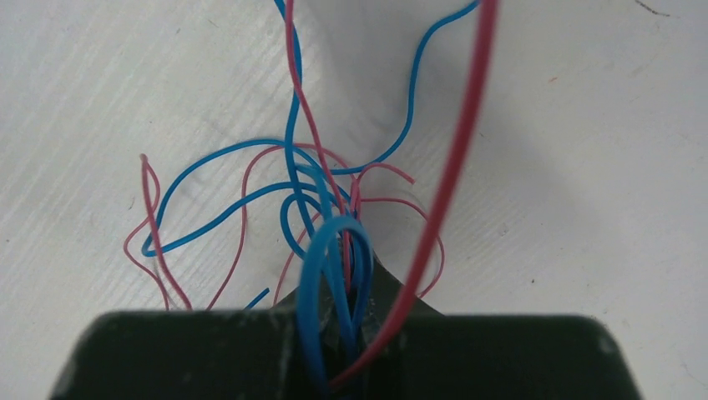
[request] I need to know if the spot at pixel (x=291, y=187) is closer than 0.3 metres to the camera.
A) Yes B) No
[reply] A)
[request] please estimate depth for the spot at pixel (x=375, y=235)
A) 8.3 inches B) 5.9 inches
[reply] B)
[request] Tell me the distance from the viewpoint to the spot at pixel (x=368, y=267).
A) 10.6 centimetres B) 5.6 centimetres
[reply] A)
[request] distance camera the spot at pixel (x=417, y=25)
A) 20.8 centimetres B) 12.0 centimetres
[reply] B)
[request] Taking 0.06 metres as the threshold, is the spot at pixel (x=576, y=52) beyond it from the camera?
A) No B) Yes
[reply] B)
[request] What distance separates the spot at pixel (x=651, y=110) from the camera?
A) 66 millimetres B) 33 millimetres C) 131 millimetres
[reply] C)
